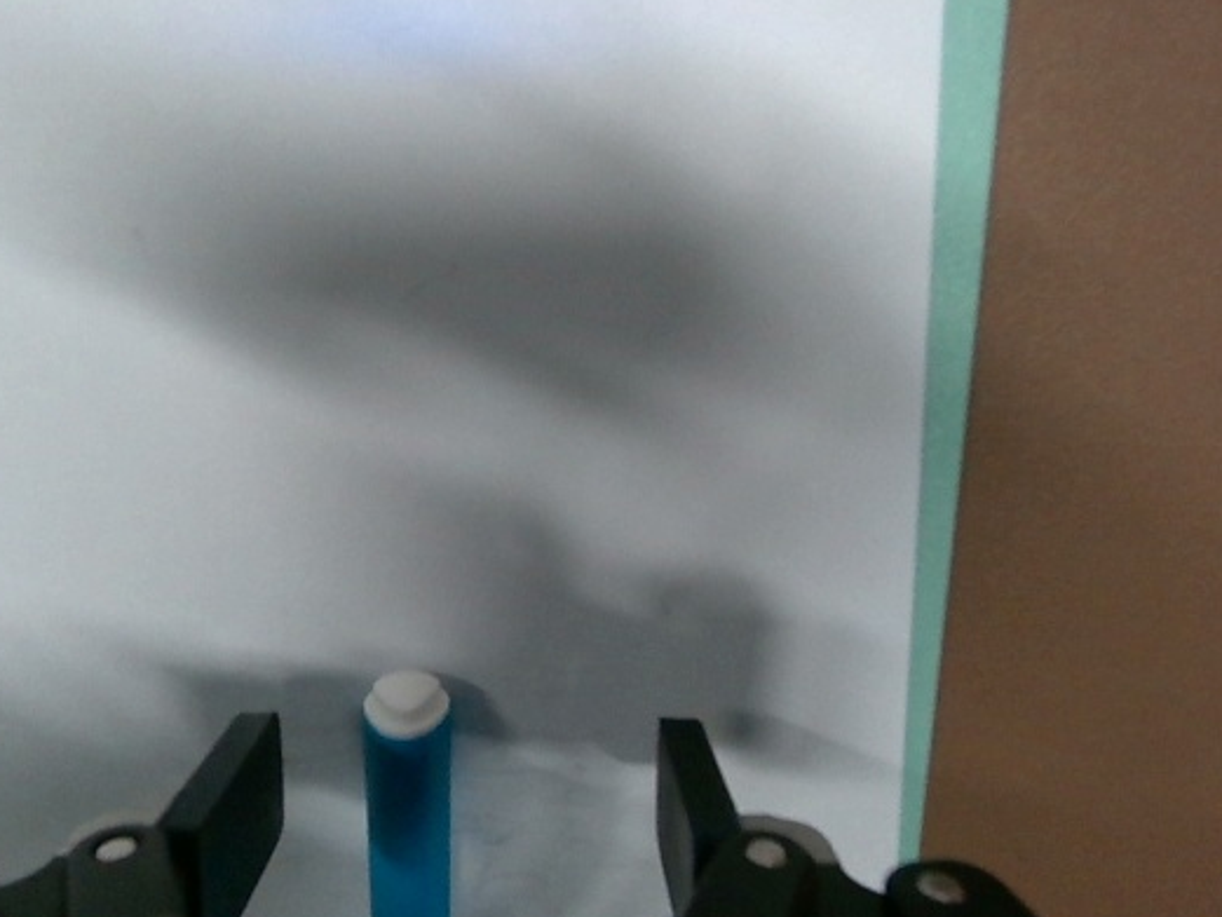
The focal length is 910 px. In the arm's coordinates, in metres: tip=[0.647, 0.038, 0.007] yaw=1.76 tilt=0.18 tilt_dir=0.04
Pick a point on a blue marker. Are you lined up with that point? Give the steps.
Blue marker: at (406, 709)
Where the gripper would land: (479, 733)
Error right in the image ≈ -0.012 m
Error up in the image ≈ 0.010 m
Image right, in the arm's axes = (cos(yaw), sin(yaw)) = (cos(1.76), sin(1.76)) = (-0.188, 0.982)
Image up, in the arm's axes = (-sin(yaw), cos(yaw)) = (-0.982, -0.188)
Move = error right · image right + error up · image up = -0.012 · (-0.188, 0.982) + 0.010 · (-0.982, -0.188) = (-0.008, -0.014) m
New position = tip + move = (0.647, 0.038) + (-0.008, -0.014) = (0.639, 0.024) m
Distance to move = √((-0.008)² + (-0.014)²) = 0.016 m
Lined up (within 0.02 m)? 0.016 < 0.02, so yes
